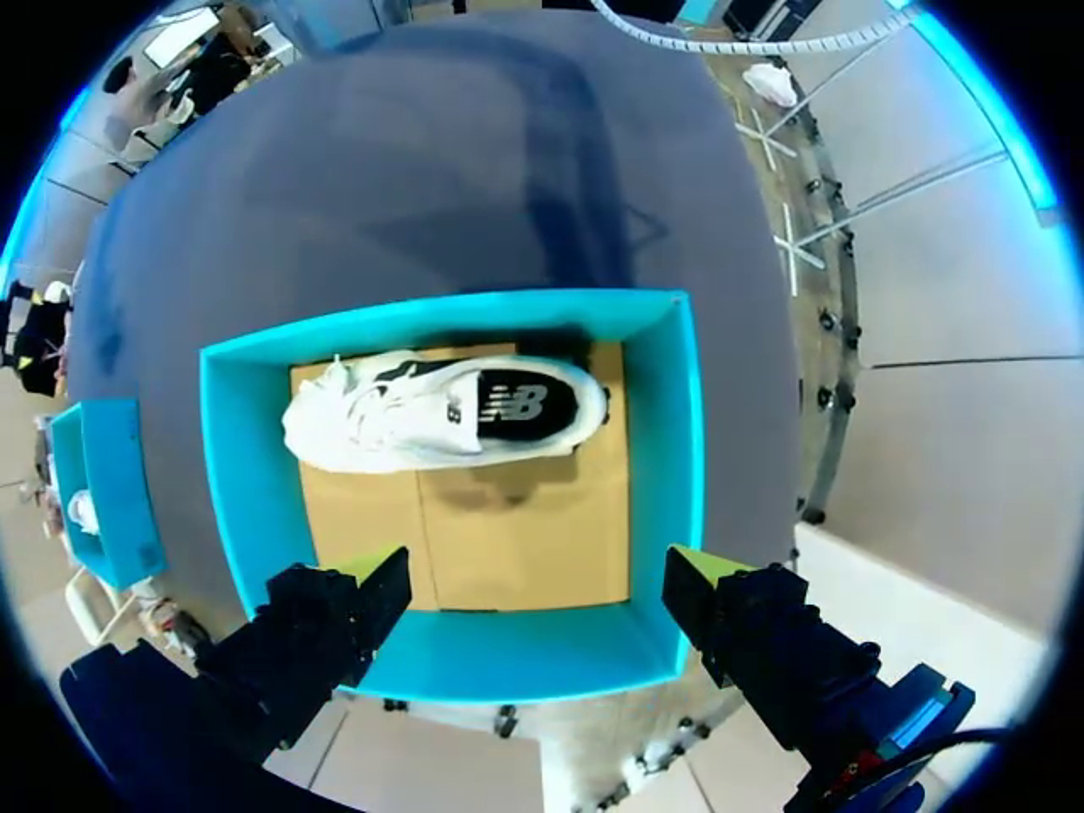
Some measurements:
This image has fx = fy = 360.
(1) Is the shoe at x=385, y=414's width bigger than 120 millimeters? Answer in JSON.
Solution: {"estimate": false}
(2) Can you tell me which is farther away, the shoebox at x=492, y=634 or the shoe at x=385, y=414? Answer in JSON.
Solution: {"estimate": "shoebox"}
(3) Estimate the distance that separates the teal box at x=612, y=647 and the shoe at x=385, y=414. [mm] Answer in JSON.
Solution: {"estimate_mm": 281}
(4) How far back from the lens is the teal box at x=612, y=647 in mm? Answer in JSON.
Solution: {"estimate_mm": 274}
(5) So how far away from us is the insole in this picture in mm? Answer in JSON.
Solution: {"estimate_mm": 296}
